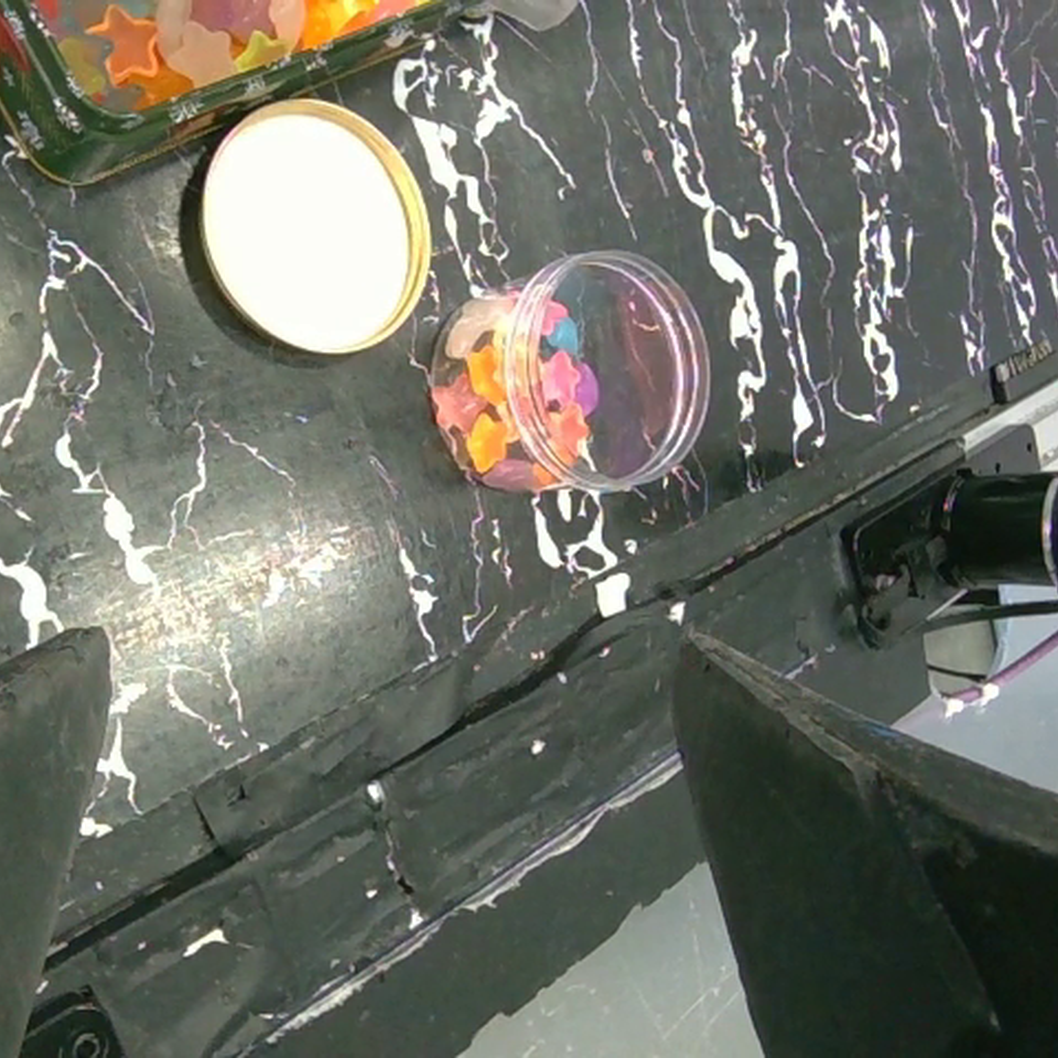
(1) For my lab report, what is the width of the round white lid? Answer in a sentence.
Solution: The width across the round white lid works out to 8.4 centimeters.
